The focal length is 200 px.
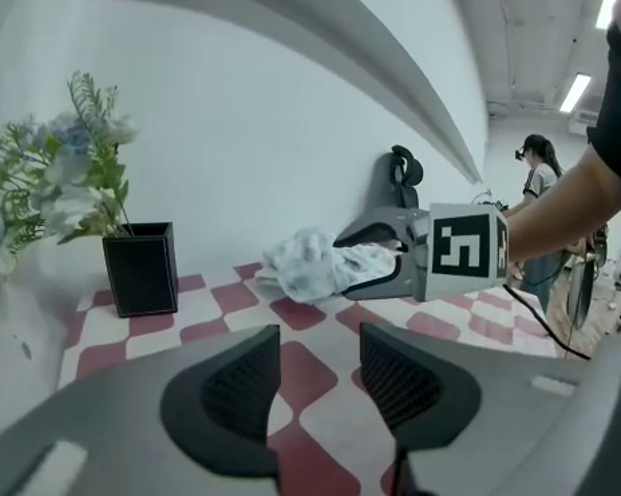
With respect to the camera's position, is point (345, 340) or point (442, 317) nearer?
point (345, 340)

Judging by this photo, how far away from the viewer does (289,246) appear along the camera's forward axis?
362 millimetres

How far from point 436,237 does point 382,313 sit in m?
0.203

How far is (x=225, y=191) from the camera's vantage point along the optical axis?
433mm

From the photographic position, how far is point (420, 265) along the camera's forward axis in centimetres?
19.6

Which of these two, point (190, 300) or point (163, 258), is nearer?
point (163, 258)

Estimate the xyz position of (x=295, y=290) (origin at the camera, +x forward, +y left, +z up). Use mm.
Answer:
(325, 25, -69)

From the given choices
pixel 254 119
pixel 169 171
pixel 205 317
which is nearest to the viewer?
pixel 205 317

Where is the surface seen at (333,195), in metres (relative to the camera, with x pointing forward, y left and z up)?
(0.671, -0.080, 0.179)

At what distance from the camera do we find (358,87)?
592 millimetres

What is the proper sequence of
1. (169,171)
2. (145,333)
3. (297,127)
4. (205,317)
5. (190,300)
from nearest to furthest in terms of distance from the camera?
1. (145,333)
2. (205,317)
3. (190,300)
4. (169,171)
5. (297,127)

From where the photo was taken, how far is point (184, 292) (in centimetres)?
32.6

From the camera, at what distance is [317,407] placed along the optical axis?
0.171m

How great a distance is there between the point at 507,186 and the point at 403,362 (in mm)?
4927

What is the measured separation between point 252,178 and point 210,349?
458 mm

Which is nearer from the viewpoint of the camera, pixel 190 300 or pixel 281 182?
pixel 190 300

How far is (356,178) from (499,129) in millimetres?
4941

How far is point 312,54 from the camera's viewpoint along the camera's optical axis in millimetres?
438

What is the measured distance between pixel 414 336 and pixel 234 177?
0.466 m

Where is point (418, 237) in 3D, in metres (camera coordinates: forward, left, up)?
(0.195, -0.113, 0.010)

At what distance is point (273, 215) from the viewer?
0.538 metres

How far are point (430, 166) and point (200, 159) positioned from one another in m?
1.450

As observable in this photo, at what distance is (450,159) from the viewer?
159.9cm
